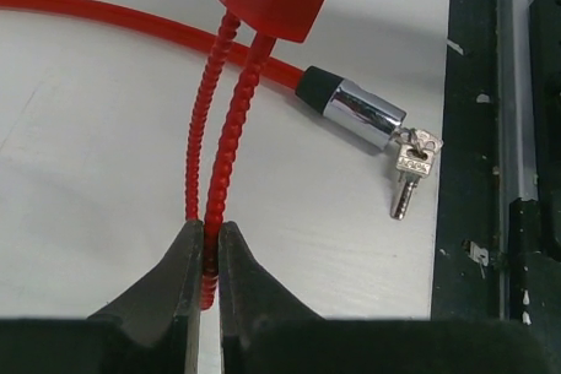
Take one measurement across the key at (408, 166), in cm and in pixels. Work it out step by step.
Real size ≈ 4.2 cm
Endpoints: (392, 201), (425, 130)
Size in the image = √((425 - 392)² + (201 - 130)²) = 78 px
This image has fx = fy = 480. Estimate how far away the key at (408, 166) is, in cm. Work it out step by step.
Distance from the camera = focal length × real size / size in the image = 480 × 4.2 / 78 = 25.8 cm
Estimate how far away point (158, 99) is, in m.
0.28
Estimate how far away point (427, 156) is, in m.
0.25
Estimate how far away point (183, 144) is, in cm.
26.8
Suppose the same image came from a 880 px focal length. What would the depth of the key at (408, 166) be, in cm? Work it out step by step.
Distance from the camera = focal length × real size / size in the image = 880 × 4.2 / 78 = 47.4 cm
